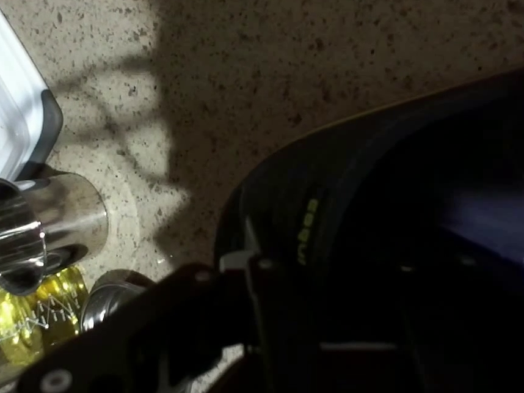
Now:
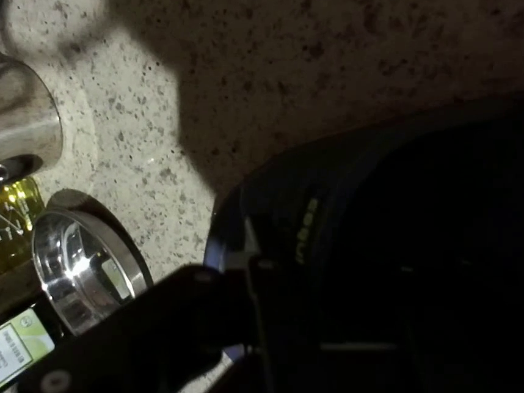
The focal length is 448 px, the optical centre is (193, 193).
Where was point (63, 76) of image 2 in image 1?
[110, 176]
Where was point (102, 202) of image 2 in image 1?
[143, 273]
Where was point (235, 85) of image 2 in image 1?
[245, 154]
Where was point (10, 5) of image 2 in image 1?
[66, 133]
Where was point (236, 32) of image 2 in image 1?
[241, 119]
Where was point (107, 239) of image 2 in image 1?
hidden
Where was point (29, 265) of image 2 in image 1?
hidden
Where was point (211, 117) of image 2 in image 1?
[230, 180]
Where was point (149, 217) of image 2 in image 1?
hidden
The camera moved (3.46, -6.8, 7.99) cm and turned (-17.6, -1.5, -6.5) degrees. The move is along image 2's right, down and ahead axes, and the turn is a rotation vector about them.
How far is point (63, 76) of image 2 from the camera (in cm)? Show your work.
Match in image 1: (110, 176)
Lens distortion: small
Without the rotation = (110, 176) rotated by (17.6, 1.5, 6.5) degrees = (128, 23)
Parallax in x = 128 - 63 = 65 px
Pixels from centre = 128 - 193 = -65 px
Depth = (focal length * move right - pixels from centre * move ahead) / parallax = (448 * 3.46 - (-65) * 7.99) / 65 = (1550.08 - (-519.35)) / 65 = 2069.43 / 65 = 31.8 cm
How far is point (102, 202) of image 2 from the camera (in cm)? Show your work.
Match in image 1: (143, 273)
Lens distortion: small
Without the rotation = (143, 273) rotated by (17.6, 1.5, 6.5) degrees = (154, 129)
Parallax in y = 129 - 202 = -73 px
Pixels from centre = 129 - 193 = -64 px
Depth = (focal length * move down - pixels from centre * move ahead) / parallax = (448 * (-6.8) - (-64) * 7.99) / (-73) = (-3046.4 - (-511.36)) / (-73) = -2535.04 / (-73) = 34.7 cm
